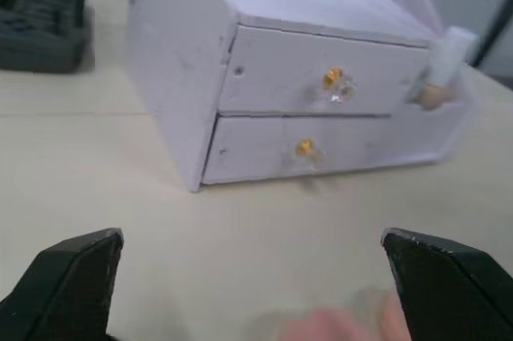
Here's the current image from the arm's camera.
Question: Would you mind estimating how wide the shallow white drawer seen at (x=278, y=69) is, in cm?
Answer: 4.8 cm

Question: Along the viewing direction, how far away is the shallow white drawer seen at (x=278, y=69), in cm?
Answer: 22.4 cm

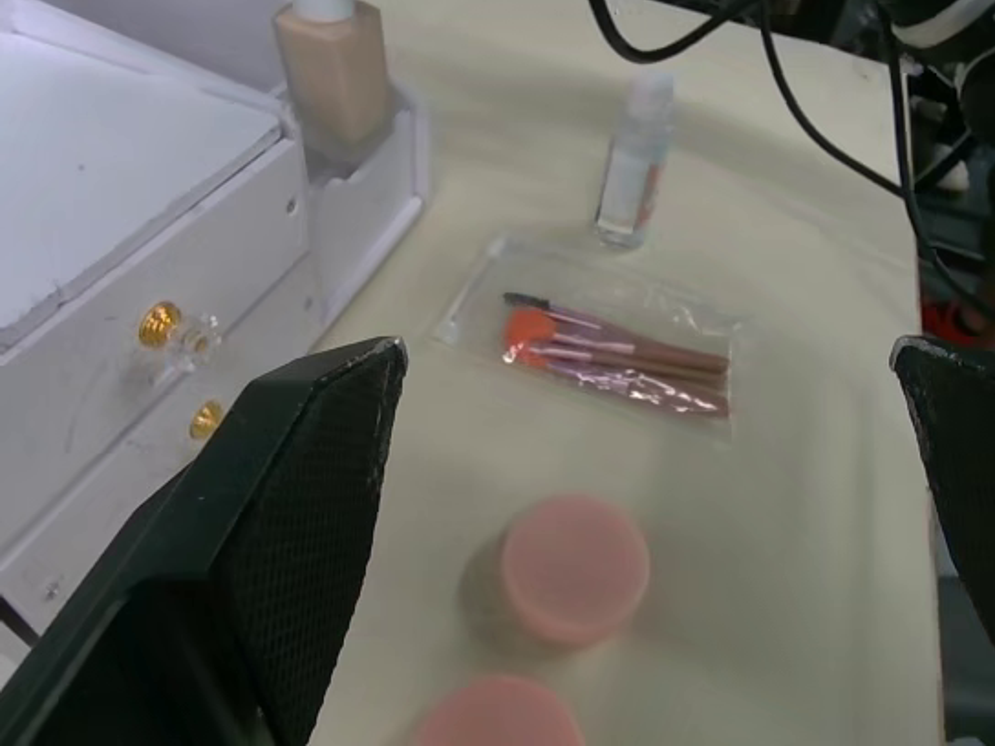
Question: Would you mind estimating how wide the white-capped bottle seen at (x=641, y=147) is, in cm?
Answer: 3.1 cm

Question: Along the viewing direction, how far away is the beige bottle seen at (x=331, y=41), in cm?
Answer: 29.6 cm

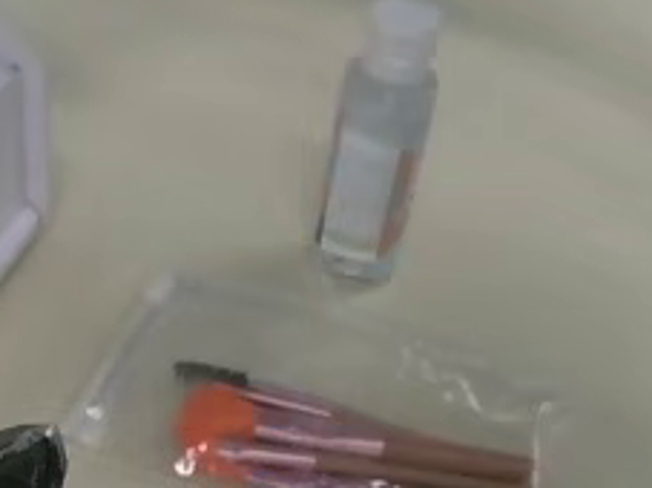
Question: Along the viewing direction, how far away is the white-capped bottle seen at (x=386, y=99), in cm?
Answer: 37.4 cm

